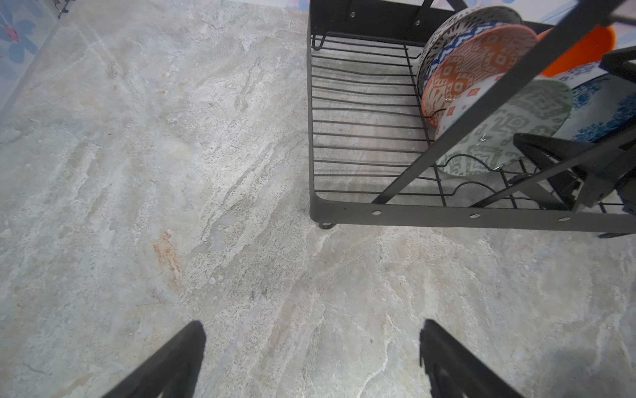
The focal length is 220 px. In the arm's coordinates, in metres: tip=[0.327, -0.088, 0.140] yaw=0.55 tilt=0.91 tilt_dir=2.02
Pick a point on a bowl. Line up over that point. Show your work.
Bowl: pixel (487, 55)
Going straight down, the gripper lands at: (297, 319)
Offset right in the picture ≈ 0.191 m
Offset up in the picture ≈ 0.239 m
Picture right, in the arm's axes = (cos(yaw), sin(yaw)) = (cos(0.55), sin(0.55)) = (0.853, 0.523)
Picture up, in the arm's axes = (-sin(yaw), cos(yaw)) = (-0.523, 0.853)
Move = offset right × picture right + offset up × picture up = 0.191 × (0.853, 0.523) + 0.239 × (-0.523, 0.853) = (0.038, 0.304) m
Goal = tip + move = (0.327, -0.088) + (0.038, 0.304) = (0.365, 0.216) m
Length of the move = √(0.038² + 0.304²) = 0.306 m
Lined up already (within 0.02 m)? 0.306 ≥ 0.02, so no
